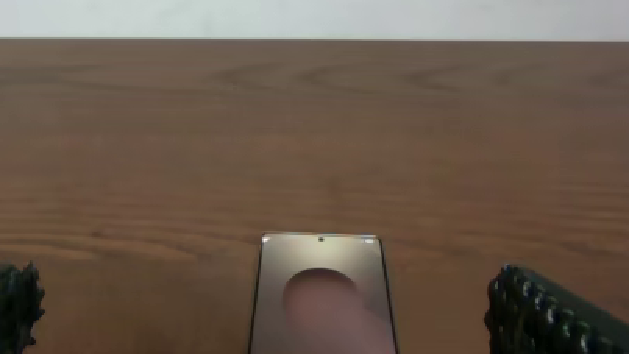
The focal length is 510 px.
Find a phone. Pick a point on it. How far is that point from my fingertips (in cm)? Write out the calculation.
Where the fingertips would meet: at (259, 293), depth ~ 9.5 cm
Phone: at (320, 348), depth ~ 25.6 cm
Forward = object depth - fingertip depth = 25.6 - 9.5 = 16.1 cm
Right of the fingertips ~ 2.9 cm
Down from the fingertips ~ 8.5 cm
Distance = sqrt(forward**2 + right**2 + down**2) = sqrt(16.1**2 + 2.9**2 + 8.5**2) = 18.4 cm
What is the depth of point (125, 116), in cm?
46.1
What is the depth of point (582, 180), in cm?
38.8
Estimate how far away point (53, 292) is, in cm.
29.4
